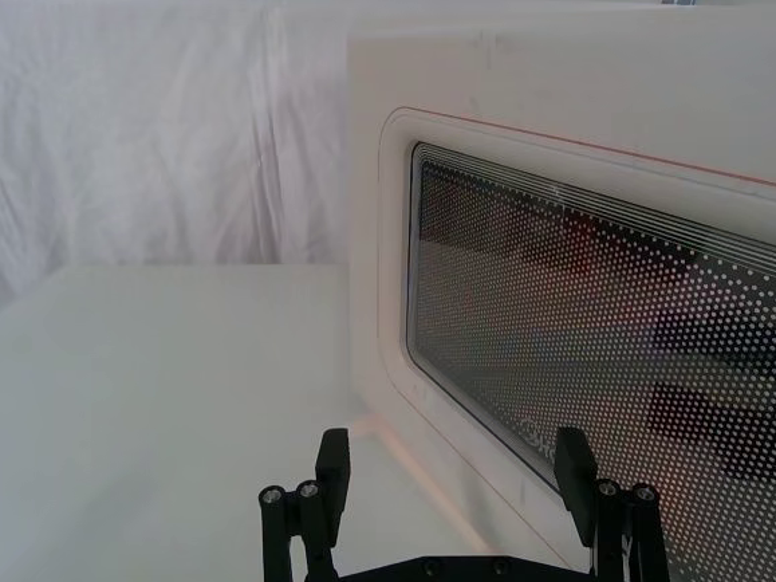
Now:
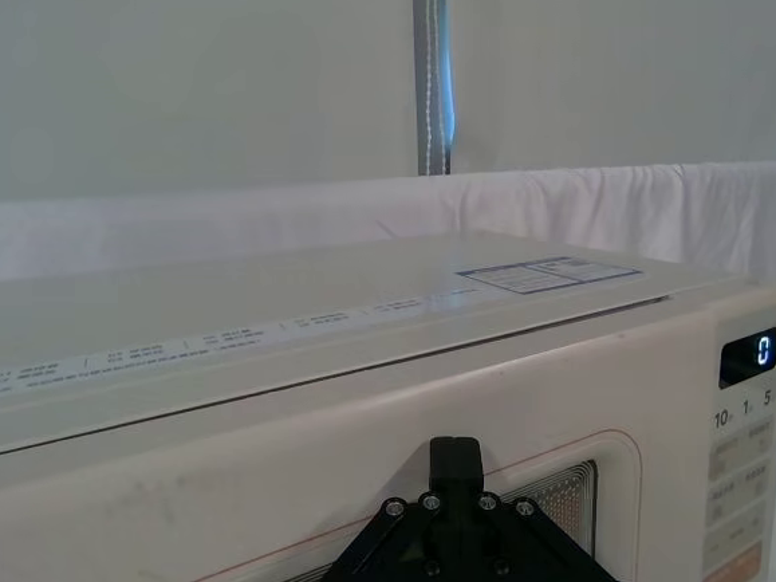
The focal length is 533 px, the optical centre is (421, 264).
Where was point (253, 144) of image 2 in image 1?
out of view
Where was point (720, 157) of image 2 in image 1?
out of view
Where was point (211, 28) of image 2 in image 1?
out of view
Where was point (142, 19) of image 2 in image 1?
out of view
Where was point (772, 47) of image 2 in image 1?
out of view
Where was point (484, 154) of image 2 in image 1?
[731, 6]
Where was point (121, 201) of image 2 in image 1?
out of view
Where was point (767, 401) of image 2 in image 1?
out of view
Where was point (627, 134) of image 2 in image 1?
out of view
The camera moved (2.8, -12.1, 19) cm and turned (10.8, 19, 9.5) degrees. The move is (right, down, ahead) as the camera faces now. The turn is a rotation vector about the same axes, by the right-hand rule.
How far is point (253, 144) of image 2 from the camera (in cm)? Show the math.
Match in image 1: out of view, so can't triangulate
Estimated depth ≈ 70.1 cm
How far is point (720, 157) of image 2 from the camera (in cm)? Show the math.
Match in image 1: out of view, so can't triangulate
Estimated depth ≈ 107.1 cm
